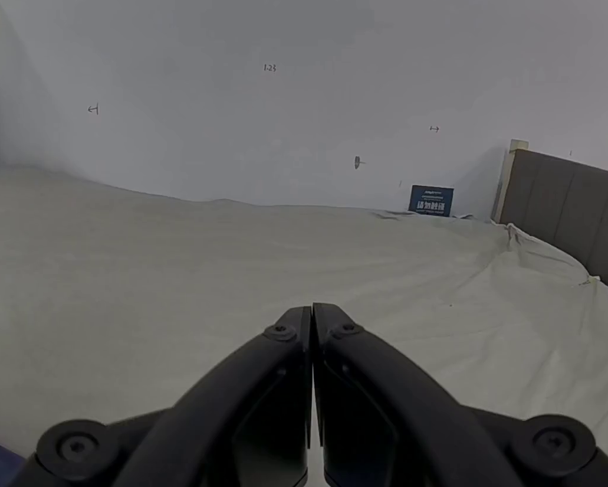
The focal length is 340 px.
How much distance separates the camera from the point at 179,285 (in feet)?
1.952

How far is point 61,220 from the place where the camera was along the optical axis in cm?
71.9

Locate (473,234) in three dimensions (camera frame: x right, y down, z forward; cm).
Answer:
(53.5, -1.0, 98.2)

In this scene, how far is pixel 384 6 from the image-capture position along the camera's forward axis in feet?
2.992

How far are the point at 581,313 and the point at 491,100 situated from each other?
88.0cm

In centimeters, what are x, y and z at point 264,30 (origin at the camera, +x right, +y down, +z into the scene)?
(-13.8, -68.3, 93.2)

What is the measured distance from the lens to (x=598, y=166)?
120.6cm

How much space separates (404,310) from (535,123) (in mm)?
1096

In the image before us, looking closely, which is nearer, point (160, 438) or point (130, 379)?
point (160, 438)

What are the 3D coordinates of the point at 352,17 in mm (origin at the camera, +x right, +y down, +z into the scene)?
(160, -741, 926)

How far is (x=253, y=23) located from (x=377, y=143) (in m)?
0.595

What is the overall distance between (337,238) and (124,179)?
803mm

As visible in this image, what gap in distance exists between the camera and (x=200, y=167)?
3.630 ft

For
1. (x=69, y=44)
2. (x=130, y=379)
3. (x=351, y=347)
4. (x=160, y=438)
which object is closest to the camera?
(x=160, y=438)

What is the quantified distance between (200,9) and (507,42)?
1165 millimetres

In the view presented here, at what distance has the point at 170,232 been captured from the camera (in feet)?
2.608

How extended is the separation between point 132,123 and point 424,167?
107.0 cm

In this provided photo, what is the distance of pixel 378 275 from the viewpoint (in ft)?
2.355

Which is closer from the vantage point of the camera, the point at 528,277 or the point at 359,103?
the point at 528,277

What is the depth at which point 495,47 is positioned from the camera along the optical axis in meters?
0.979

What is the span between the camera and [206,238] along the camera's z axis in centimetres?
79.5

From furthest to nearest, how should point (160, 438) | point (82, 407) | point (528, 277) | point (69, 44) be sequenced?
point (69, 44), point (528, 277), point (82, 407), point (160, 438)

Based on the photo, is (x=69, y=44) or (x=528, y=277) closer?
(x=528, y=277)
